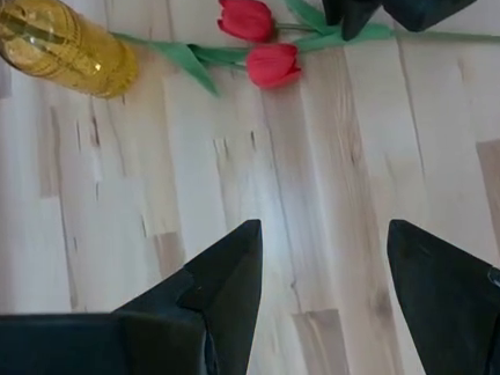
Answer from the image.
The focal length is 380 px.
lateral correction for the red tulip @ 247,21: Left
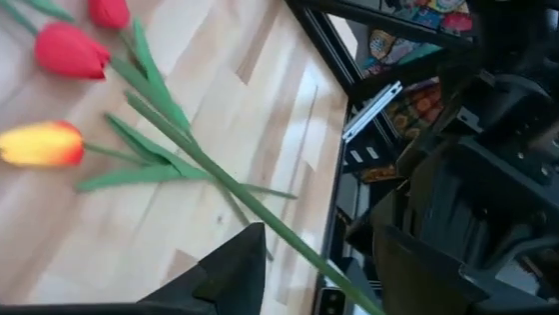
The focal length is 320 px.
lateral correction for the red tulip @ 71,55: Left
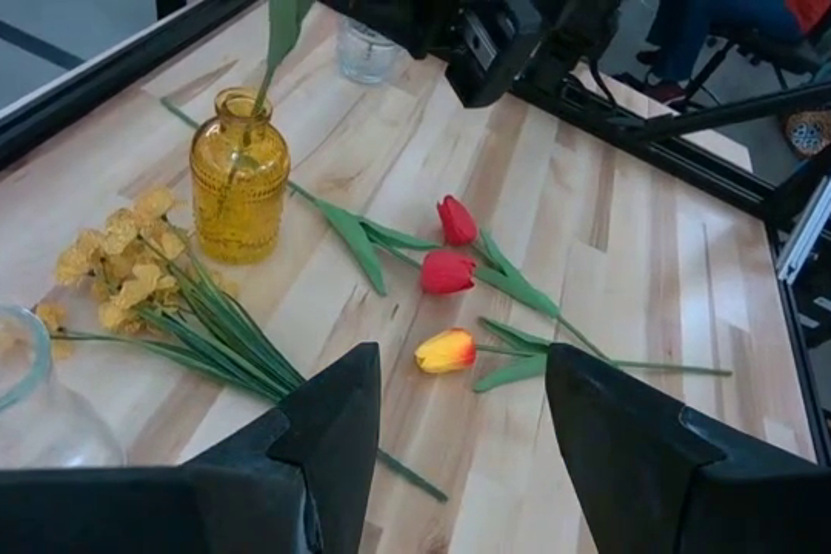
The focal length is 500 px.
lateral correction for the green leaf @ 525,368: Right
